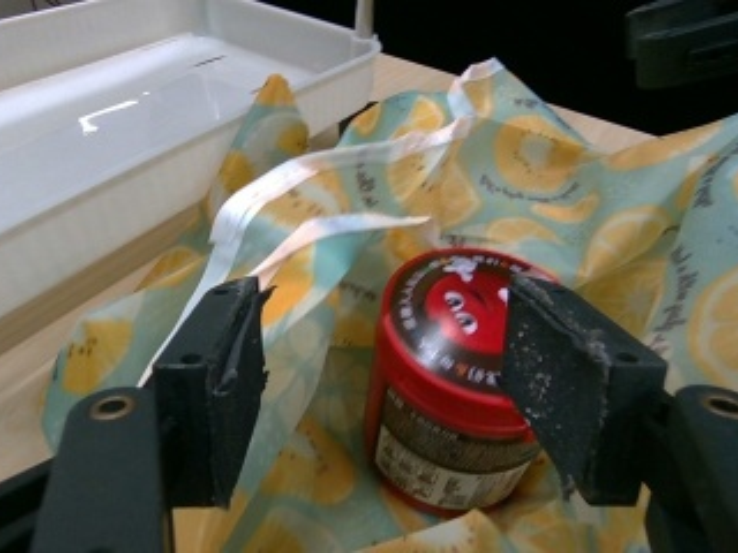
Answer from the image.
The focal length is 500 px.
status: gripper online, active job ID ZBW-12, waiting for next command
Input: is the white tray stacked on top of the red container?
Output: No
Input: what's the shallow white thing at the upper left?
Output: A plastic tray
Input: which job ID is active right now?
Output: The active job ID is ZBW-12.
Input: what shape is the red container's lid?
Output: Round
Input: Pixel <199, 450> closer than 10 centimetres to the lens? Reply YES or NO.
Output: YES
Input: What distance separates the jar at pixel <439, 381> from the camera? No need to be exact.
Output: Roughly 14 centimetres from the viewpoint.
